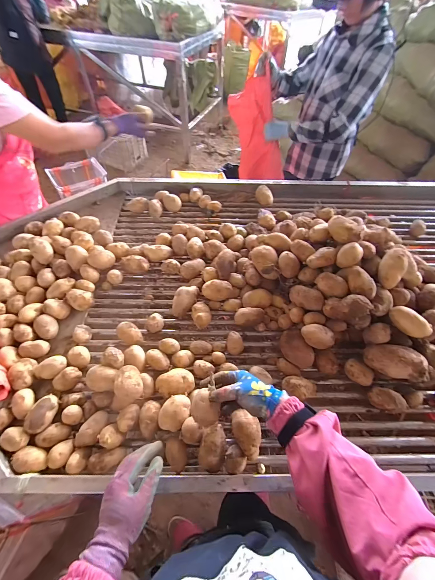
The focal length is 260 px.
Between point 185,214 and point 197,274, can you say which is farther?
point 185,214

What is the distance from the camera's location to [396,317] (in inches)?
25.34

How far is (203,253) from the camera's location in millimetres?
856

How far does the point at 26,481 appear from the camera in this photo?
48.9 centimetres

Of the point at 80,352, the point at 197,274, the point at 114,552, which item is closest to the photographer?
the point at 114,552

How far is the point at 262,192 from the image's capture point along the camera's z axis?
3.460 ft

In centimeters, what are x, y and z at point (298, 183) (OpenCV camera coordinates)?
(34.0, -44.6, 109.2)

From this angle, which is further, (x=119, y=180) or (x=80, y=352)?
(x=119, y=180)

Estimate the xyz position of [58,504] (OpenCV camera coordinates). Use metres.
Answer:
(-0.604, 0.814, 0.988)

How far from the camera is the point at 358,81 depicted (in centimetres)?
105.9

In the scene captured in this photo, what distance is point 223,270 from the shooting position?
0.77m

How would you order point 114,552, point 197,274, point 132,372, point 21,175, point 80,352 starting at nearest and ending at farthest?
1. point 114,552
2. point 132,372
3. point 80,352
4. point 197,274
5. point 21,175

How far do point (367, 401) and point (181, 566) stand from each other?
20.59 inches

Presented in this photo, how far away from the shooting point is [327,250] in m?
0.69

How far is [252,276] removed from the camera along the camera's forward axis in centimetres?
76.6

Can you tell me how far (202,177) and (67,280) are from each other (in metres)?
0.99

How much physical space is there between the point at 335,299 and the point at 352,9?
1.13 meters

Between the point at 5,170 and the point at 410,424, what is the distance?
1378 millimetres

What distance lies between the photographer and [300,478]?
38.4cm

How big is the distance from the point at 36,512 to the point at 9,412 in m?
0.66

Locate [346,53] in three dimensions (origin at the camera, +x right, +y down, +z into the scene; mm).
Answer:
(527, -967, 1061)

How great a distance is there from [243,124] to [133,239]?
97.7cm

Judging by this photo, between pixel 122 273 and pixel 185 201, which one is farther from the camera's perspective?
pixel 185 201
